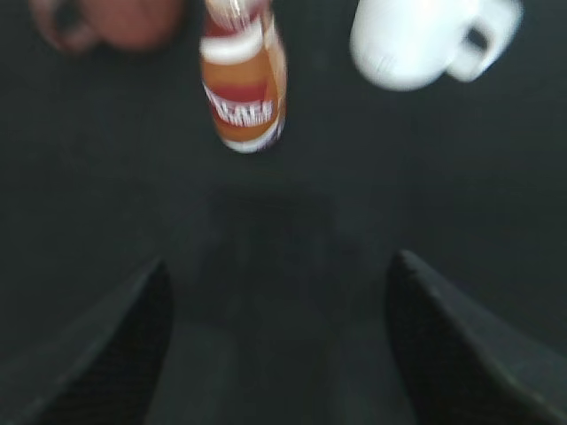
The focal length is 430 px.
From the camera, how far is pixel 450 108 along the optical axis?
1.052ft

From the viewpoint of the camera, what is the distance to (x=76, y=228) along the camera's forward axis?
294 millimetres

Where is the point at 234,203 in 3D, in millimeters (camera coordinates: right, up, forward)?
(-35, -5, 298)

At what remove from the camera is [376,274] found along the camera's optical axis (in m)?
0.28

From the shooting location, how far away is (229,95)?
10.19 inches

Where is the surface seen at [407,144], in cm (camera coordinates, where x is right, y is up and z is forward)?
(8.7, 3.7, 31.1)

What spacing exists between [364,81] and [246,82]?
118mm

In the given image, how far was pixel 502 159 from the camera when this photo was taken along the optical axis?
1.002 ft

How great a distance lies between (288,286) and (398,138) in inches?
5.19

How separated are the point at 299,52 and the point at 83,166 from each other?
0.597ft

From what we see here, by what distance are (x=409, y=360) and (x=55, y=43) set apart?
35.3cm

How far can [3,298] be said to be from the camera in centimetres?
27.8

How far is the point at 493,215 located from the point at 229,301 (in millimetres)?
182

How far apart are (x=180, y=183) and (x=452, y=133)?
0.20 m

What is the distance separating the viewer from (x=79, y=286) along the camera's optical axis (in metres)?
0.28

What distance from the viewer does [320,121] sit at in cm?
31.9

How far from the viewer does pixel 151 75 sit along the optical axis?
33.9cm

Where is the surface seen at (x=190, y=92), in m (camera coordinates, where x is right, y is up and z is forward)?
(-0.072, 0.079, 0.333)
